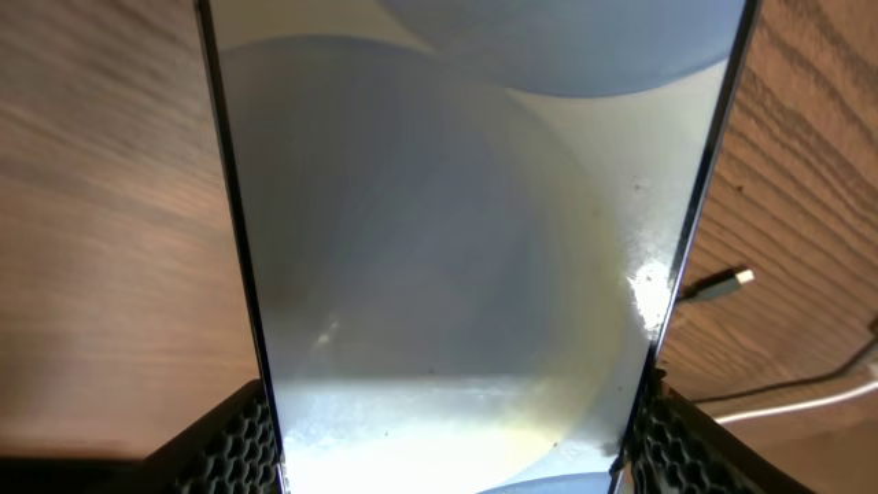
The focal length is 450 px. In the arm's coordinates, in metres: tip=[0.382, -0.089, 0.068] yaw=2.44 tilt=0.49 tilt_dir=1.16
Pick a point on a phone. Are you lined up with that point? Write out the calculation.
Phone: pixel (471, 142)
Spot straight below the gripper: (436, 405)
Offset right in the image: about 0.007 m
Offset up in the image: about 0.055 m
Image right, in the arm's axes = (cos(yaw), sin(yaw)) = (cos(2.44), sin(2.44)) = (-0.764, 0.645)
Image up, in the arm's axes = (-sin(yaw), cos(yaw)) = (-0.645, -0.764)
Move = offset right * image right + offset up * image up = 0.007 * (-0.764, 0.645) + 0.055 * (-0.645, -0.764) = (-0.041, -0.038) m
Target = tip + move = (0.382, -0.089) + (-0.041, -0.038) = (0.341, -0.127) m
Distance to move = sqrt((-0.041)^2 + (-0.038)^2) = 0.056 m
Lined up (within 0.02 m)? 0.056 >= 0.02, so no
